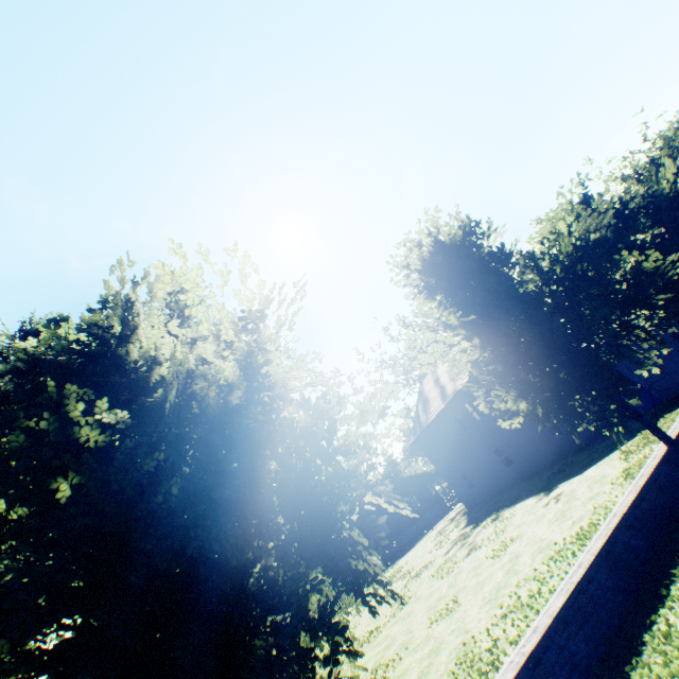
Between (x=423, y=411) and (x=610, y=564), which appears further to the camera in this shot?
(x=423, y=411)

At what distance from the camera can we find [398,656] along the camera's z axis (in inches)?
423

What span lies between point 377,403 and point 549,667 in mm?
4955

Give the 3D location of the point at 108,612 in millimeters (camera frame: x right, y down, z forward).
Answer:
(-1947, 2306, 2865)

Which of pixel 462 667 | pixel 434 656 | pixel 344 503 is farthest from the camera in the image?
pixel 434 656

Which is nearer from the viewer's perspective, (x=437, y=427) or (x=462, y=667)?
(x=462, y=667)

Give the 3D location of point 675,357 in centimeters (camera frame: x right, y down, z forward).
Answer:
(1444, 75, 1460)

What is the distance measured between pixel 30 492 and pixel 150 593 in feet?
4.64

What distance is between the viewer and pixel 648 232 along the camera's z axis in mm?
11094

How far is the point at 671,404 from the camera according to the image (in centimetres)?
1425

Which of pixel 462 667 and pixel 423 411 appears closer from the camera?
pixel 462 667

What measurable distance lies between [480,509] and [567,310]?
22.9 metres

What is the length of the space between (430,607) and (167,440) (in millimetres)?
13775

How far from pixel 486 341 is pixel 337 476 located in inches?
197

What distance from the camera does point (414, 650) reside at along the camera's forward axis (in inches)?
404

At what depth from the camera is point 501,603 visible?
8.92 meters

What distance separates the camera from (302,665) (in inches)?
82.0

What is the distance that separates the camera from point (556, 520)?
11.6 m

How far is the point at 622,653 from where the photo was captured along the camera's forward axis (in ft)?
16.3

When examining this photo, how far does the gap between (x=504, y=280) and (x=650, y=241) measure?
17.4ft

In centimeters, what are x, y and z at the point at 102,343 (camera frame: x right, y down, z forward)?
(-260, 4, 372)

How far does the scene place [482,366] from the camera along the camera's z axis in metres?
6.48

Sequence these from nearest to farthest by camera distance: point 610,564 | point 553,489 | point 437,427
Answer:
point 610,564
point 553,489
point 437,427
